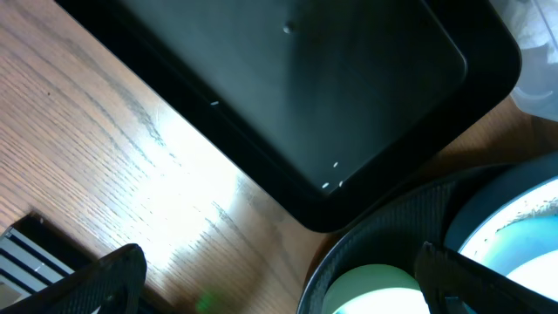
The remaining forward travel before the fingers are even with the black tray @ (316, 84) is 0.160 m.
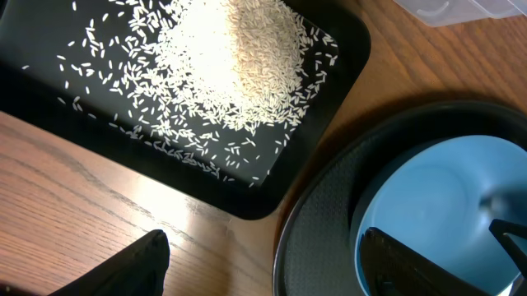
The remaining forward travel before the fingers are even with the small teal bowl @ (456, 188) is 0.176 m.
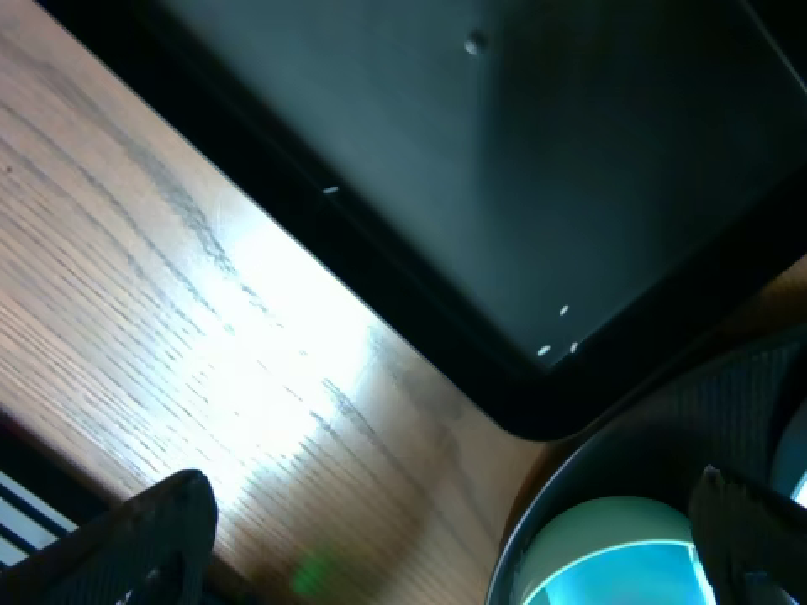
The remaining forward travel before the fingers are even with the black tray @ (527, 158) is 0.160 m.
